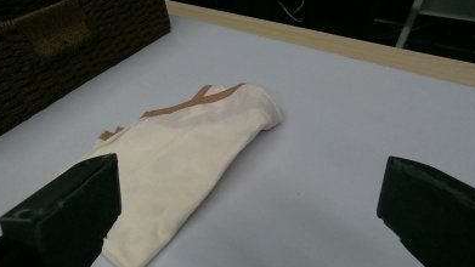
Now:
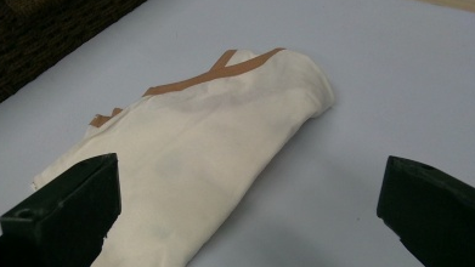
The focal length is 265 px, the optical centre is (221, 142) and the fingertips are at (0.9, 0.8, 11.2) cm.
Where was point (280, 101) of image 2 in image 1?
[243, 117]
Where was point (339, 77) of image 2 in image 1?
[286, 103]
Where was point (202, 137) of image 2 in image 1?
[187, 144]
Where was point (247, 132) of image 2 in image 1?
[220, 139]
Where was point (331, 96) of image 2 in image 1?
[279, 115]
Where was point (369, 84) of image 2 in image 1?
[307, 107]
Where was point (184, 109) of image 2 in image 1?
[173, 126]
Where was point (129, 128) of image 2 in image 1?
[130, 140]
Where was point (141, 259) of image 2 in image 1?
[143, 228]
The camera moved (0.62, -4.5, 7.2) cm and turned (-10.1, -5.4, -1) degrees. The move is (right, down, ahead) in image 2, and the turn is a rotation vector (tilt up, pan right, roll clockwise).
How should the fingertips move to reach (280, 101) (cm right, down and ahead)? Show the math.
In image 1: (243, 117)
Lens distortion: small
With the camera's turn undone = (243, 117) rotated by (10.1, 5.4, 1) degrees = (271, 69)
Parallax in y = 69 - 101 = -32 px
Pixels from centre = 69 - 142 = -73 px
Depth = (focal length × move down - pixels from centre × move ahead) / parallax = (265 × (-4.5) - (-73) × 7.2) / (-32) = (-1192.5 - (-525.6)) / (-32) = -666.9 / (-32) = 20.8 cm
Right of the camera = (x - centre x) × depth / focal length = (280 - 221) × 20.8 / 265 = 4.6 cm
Down from the camera = (y - centre y) × depth / focal length = (101 - 142) × 20.8 / 265 = -3.2 cm
Offset = (right, down, depth) - fingertips = (4.6, -3.2, 20.8) - (0.9, 0.8, 11.2) = (3.7, -4.0, 9.6) cm
Between the fingers? no
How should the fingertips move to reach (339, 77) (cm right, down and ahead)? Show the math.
In image 1: (286, 103)
Lens distortion: small
With the camera's turn undone = (286, 103) rotated by (10.1, 5.4, 1) degrees = (318, 53)
Parallax in y = 53 - 77 = -24 px
Pixels from centre = 53 - 142 = -89 px
Depth = (focal length × move down - pixels from centre × move ahead) / parallax = (265 × (-4.5) - (-89) × 7.2) / (-24) = (-1192.5 - (-640.8)) / (-24) = -551.7 / (-24) = 23.0 cm
Right of the camera = (x - centre x) × depth / focal length = (339 - 221) × 23.0 / 265 = 10.2 cm
Down from the camera = (y - centre y) × depth / focal length = (77 - 142) × 23.0 / 265 = -5.6 cm
Offset = (right, down, depth) - fingertips = (10.2, -5.6, 23.0) - (0.9, 0.8, 11.2) = (9.3, -6.4, 11.8) cm
Between the fingers? no
